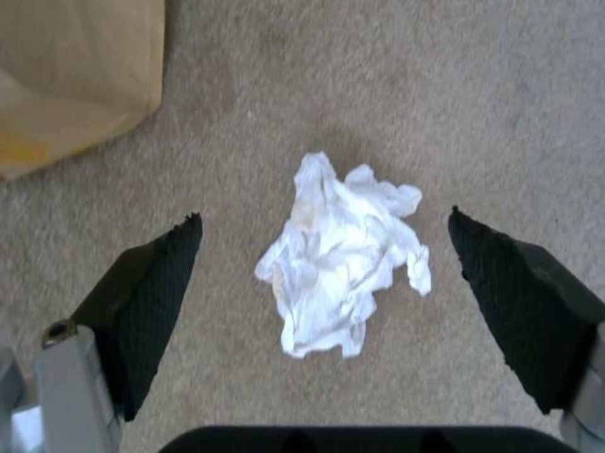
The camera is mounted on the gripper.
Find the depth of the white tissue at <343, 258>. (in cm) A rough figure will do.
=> 18 centimeters
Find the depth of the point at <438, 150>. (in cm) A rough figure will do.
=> 21 centimeters
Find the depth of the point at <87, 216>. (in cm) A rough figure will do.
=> 17 centimeters
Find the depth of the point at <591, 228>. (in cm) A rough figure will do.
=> 24 centimeters
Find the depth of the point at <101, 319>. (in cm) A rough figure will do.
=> 7 centimeters
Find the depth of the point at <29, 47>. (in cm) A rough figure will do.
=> 11 centimeters
